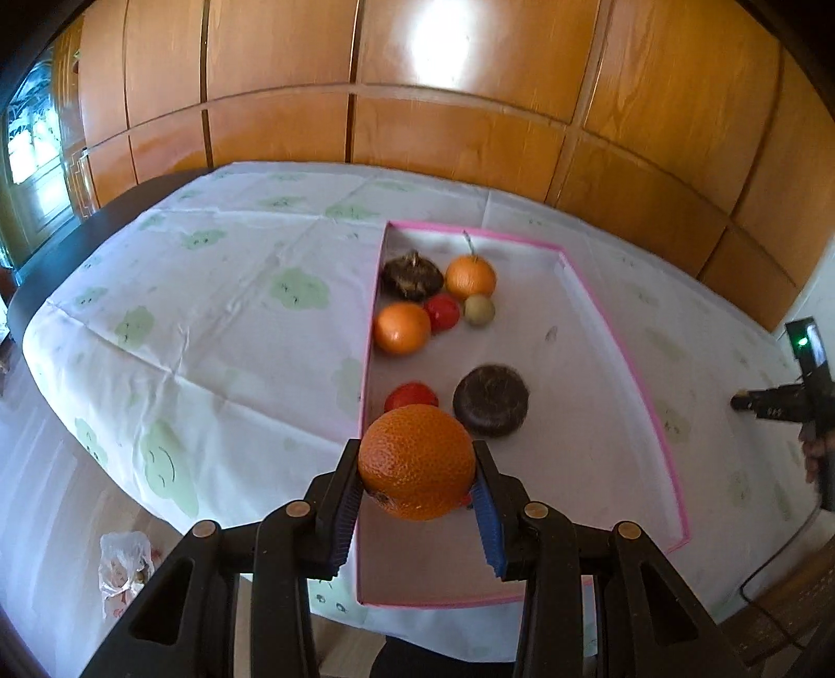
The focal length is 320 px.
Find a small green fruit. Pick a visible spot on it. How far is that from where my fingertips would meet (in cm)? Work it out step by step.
Where the fingertips would meet: pixel (413, 446), depth ≈ 13.1 cm
Small green fruit: pixel (479, 309), depth ≈ 22.5 cm
Forward = object depth - fingertip depth = 22.5 - 13.1 = 9.4 cm
Right of the fingertips ≈ 4.7 cm
Down from the fingertips ≈ -7.3 cm
Straight-line distance = √(forward² + right² + down²) = √(9.4² + 4.7² + (-7.3)²) = 12.8 cm
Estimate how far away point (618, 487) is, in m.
0.163
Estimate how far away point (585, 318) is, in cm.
25.6
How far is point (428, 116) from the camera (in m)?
0.417
